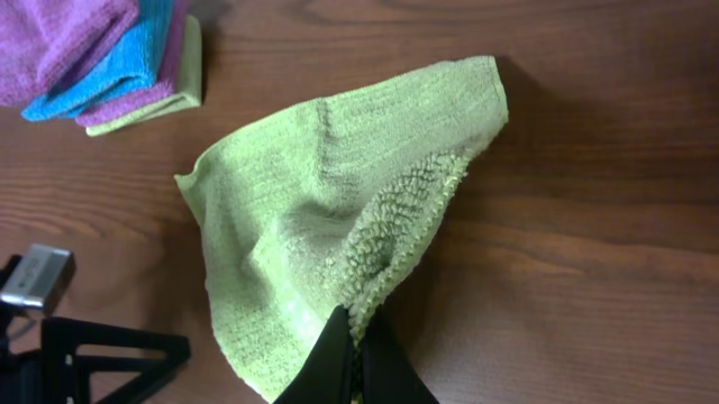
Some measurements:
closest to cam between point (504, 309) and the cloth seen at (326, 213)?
point (504, 309)

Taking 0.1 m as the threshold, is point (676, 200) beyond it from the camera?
yes

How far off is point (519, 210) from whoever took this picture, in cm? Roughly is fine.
25

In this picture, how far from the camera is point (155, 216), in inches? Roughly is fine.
14

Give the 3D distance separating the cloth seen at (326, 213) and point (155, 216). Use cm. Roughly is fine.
20

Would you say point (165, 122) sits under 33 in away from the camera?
yes

